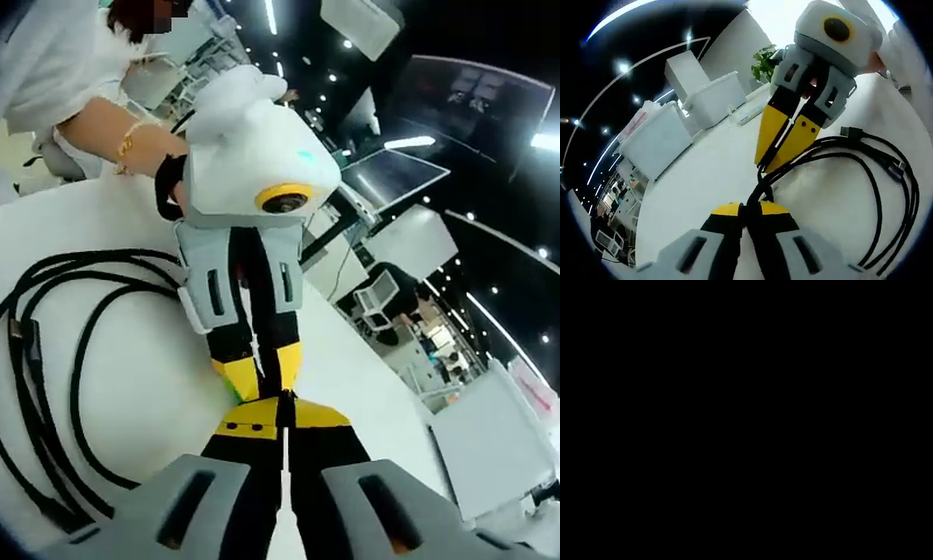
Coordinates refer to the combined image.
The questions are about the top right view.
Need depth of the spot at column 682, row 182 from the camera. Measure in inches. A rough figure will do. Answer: about 12 in
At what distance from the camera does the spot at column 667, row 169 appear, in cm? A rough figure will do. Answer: about 54 cm
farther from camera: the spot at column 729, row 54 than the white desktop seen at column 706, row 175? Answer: yes
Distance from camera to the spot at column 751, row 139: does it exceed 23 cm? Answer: yes
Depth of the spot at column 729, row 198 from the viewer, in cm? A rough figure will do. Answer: about 16 cm
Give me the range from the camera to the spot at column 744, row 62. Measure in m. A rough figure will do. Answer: about 2.67 m
